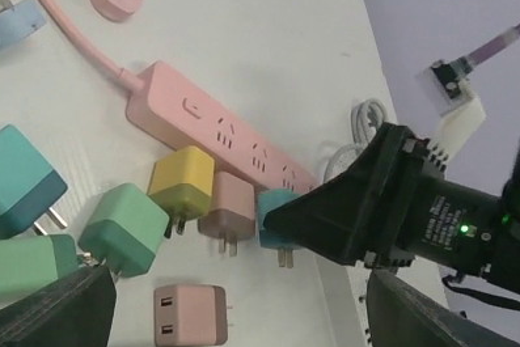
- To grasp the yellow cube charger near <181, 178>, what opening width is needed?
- 4.9 cm.
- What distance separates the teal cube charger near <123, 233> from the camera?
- 30.3 cm.
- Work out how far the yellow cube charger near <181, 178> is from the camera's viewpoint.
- 33.7 cm.
